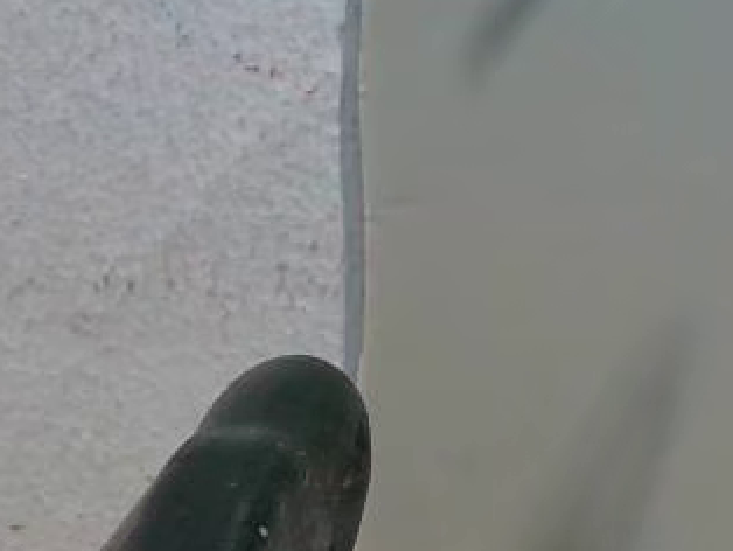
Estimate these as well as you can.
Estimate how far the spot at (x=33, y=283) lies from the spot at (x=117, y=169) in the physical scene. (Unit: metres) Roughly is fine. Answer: 0.03m
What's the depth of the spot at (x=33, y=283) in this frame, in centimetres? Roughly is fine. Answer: 19cm
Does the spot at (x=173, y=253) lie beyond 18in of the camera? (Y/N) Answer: N
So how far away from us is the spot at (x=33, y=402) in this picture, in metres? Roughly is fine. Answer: 0.20m
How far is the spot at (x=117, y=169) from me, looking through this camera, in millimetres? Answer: 186mm
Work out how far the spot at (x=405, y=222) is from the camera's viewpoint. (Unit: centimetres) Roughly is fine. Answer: 18cm
